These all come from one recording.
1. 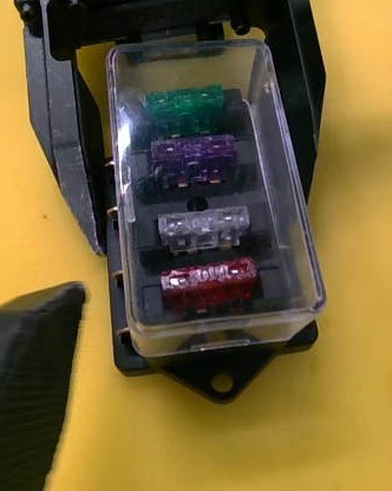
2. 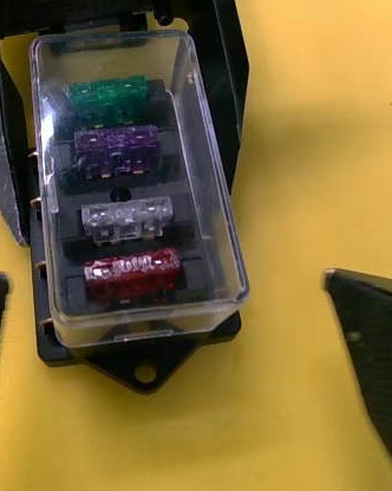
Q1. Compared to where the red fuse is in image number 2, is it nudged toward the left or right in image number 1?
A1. right

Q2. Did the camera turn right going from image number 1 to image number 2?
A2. yes

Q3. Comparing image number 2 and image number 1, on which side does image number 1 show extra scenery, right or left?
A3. left

